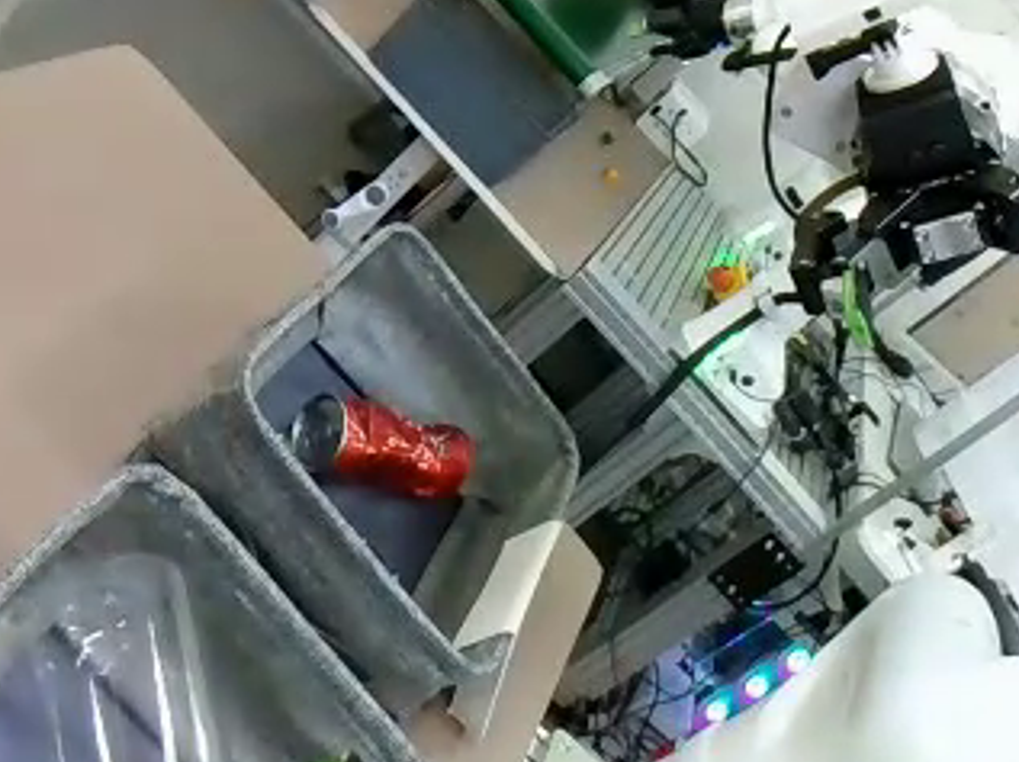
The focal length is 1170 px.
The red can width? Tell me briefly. Somewhere near 2.2 inches.
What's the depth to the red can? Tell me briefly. About 29.6 inches.
